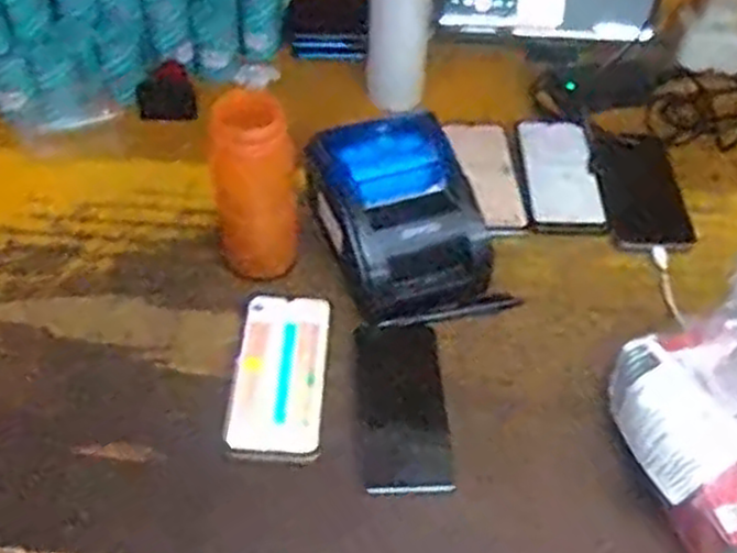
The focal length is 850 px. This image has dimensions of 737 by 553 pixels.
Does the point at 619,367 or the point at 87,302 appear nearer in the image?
the point at 619,367

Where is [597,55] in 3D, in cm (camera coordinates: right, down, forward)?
(27.6, -26.5, 103.2)

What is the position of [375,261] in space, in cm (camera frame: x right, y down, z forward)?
(0.6, -1.3, 74.6)

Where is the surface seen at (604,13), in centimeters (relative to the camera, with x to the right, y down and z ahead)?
(28.1, -31.3, 102.4)

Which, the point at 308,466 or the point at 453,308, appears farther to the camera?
the point at 453,308

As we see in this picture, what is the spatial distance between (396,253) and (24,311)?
1.133 ft

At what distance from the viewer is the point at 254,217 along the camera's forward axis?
0.738m

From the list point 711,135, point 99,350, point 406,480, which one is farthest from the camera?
point 711,135

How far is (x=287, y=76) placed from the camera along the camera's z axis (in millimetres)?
1063

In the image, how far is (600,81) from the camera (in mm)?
1020

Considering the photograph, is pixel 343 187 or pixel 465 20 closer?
pixel 343 187

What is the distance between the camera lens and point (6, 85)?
3.050ft

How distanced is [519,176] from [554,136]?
8.5cm

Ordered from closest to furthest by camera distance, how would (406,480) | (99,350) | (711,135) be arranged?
(406,480), (99,350), (711,135)

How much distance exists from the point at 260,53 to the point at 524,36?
1.060ft

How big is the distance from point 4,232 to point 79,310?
13.6 cm

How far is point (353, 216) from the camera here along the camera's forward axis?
76.7 cm

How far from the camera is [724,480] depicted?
1.946ft

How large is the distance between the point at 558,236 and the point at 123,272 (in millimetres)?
428

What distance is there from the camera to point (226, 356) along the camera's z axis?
73.1 centimetres

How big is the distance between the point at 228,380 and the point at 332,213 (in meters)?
0.181

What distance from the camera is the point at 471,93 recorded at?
1.021m

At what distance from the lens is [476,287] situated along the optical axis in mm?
773
